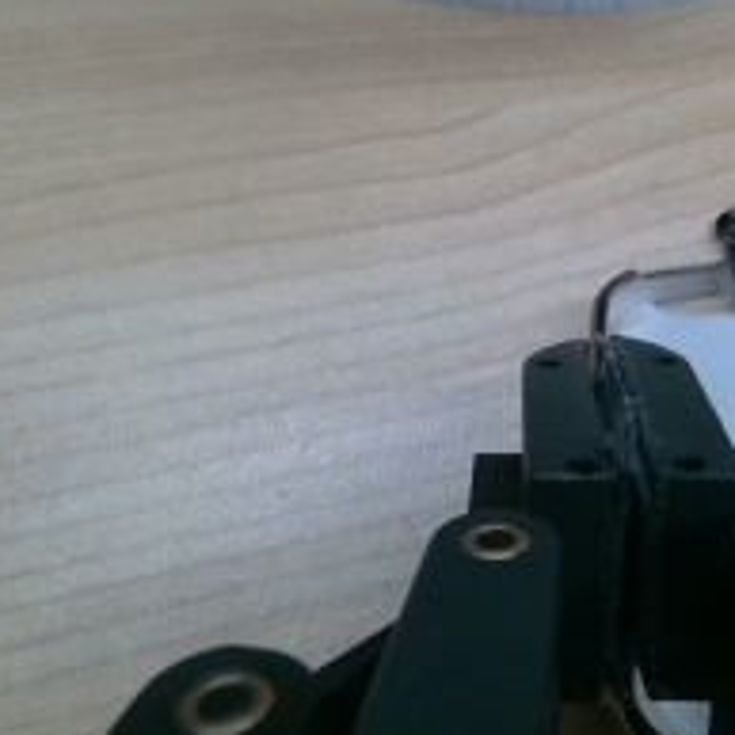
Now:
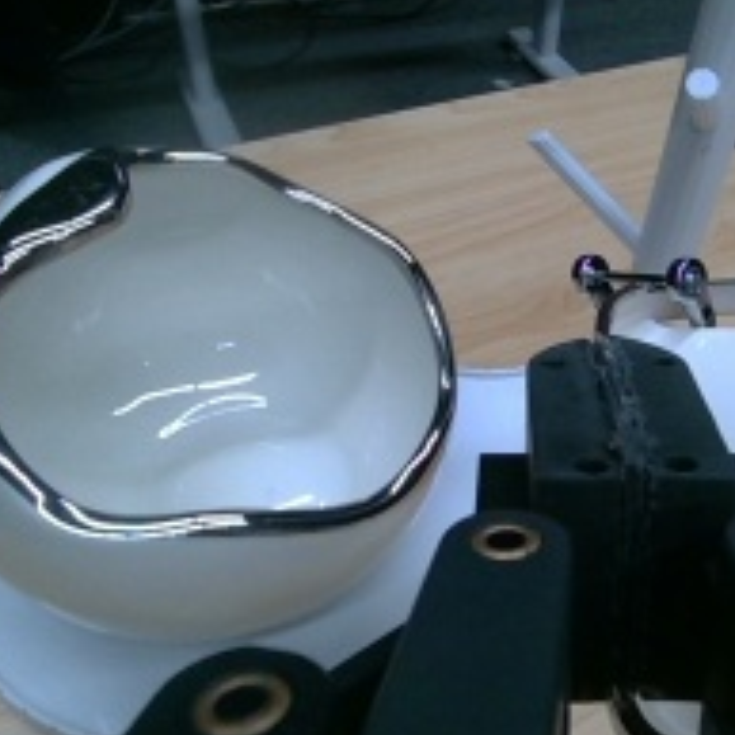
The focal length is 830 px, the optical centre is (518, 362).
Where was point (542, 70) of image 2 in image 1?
out of view
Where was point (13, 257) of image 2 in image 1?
out of view
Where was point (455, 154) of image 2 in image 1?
out of view
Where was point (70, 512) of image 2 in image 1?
out of view
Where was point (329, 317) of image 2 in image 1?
out of view
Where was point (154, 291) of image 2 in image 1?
out of view
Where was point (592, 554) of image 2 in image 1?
on the gripper
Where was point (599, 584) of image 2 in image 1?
on the gripper
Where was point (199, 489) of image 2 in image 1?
out of view
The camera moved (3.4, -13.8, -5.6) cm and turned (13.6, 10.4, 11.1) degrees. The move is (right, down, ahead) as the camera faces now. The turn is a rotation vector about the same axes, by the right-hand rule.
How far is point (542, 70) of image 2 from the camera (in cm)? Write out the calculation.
In image 1: out of view, so can't triangulate
Depth: about 182.4 cm
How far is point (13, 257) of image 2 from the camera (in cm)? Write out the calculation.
In image 1: out of view, so can't triangulate
Depth: about 17.6 cm
